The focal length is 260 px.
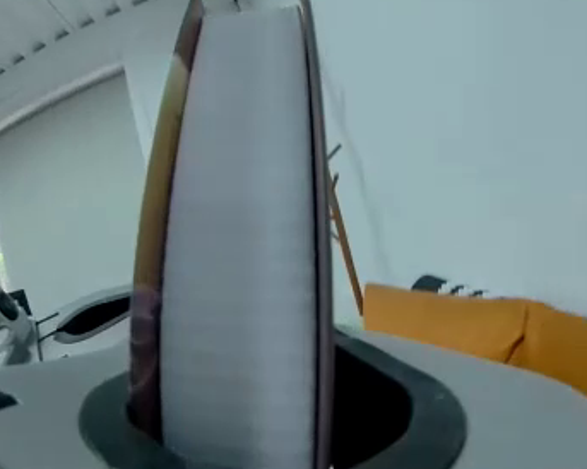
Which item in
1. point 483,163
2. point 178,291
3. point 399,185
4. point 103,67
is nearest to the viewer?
point 178,291

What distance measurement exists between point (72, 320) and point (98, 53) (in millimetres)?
2684

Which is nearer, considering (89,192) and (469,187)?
(469,187)

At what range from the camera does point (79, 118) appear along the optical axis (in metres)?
1.737

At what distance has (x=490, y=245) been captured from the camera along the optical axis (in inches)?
24.82

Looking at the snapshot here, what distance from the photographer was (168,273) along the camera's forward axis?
0.236 ft

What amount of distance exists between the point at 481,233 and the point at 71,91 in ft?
10.082

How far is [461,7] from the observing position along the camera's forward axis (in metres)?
0.401

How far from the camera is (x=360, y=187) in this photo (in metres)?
1.293

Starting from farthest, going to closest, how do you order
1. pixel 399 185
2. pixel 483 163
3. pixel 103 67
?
pixel 103 67
pixel 399 185
pixel 483 163

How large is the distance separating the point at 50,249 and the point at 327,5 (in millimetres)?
2813

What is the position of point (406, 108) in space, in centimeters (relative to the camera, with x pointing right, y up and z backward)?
(38.4, 40.6, -76.3)

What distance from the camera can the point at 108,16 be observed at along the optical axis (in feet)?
4.740

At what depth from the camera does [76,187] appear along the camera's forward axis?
1792 mm

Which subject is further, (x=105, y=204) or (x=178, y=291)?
(x=105, y=204)

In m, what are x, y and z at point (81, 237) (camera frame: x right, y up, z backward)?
(-1.816, -0.082, -1.833)

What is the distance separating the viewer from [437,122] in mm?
659

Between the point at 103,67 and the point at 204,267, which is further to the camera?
the point at 103,67

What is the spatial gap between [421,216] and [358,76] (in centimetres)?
62.5

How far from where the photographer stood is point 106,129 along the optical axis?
1.785 meters

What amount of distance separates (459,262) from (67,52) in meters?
3.201

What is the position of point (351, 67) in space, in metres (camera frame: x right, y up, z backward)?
(0.266, 0.713, -0.968)

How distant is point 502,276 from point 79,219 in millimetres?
2698
